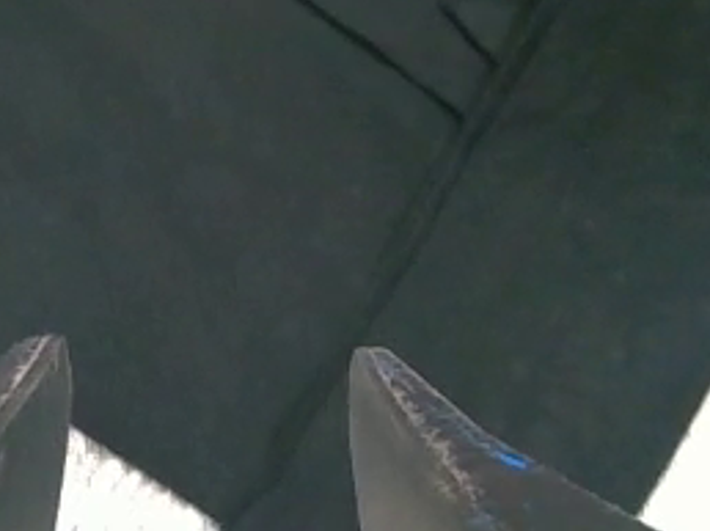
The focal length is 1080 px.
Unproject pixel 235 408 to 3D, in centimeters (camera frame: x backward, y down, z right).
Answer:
(-25.5, 3.4, -2.9)

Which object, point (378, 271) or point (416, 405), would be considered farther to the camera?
point (378, 271)

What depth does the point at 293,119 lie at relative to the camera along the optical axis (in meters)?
0.259

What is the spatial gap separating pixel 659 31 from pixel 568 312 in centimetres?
6.8

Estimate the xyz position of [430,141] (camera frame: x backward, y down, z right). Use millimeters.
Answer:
(-264, -30, 18)

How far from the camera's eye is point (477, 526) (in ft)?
0.283

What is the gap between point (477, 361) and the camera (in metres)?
0.250

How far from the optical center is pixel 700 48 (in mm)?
259

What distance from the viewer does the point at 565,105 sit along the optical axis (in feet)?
0.839

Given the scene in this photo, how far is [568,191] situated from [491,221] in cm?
1.9

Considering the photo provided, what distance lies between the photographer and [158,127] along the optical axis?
25.4 centimetres

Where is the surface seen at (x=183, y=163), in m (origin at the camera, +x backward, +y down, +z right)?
(-0.254, -0.024, -0.041)

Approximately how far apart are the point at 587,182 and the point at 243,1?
0.302 feet

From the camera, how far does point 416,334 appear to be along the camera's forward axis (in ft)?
0.817

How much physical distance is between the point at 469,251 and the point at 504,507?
16.4 centimetres

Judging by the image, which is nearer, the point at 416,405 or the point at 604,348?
the point at 416,405

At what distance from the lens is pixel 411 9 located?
0.266 meters

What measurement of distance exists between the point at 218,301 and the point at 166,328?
14mm

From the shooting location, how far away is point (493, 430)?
248mm

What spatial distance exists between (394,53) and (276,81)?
0.029 metres
